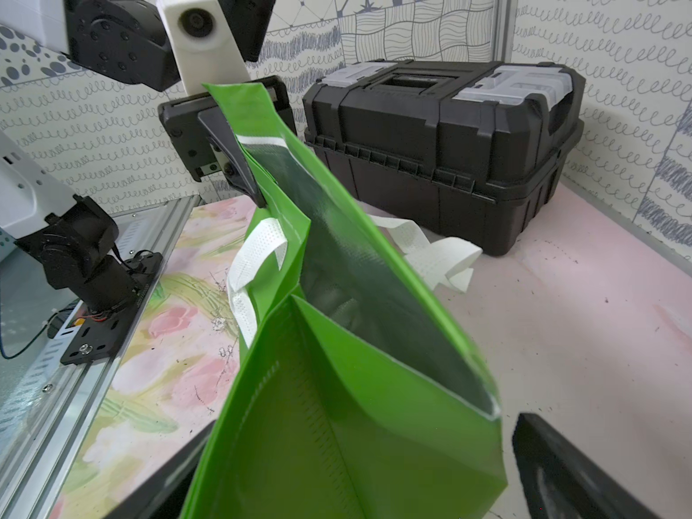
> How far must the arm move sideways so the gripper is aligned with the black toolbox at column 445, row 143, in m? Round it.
right: 0.09 meters
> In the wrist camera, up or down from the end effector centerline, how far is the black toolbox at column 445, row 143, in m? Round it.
up: 0.04 meters
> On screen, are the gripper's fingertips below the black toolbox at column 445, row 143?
yes
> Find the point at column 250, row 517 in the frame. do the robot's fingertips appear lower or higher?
higher
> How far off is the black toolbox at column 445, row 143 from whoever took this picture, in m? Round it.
0.36 meters
